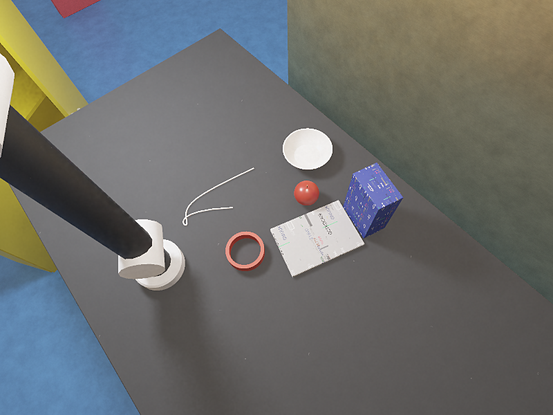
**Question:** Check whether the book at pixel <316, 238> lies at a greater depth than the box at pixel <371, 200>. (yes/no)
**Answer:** Yes.

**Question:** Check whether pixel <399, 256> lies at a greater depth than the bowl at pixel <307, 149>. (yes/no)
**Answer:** No.

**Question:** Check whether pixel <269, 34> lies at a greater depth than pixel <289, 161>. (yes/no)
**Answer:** Yes.

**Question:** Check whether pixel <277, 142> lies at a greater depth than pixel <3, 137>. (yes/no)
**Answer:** Yes.

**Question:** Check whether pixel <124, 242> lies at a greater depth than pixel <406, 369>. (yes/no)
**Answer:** No.

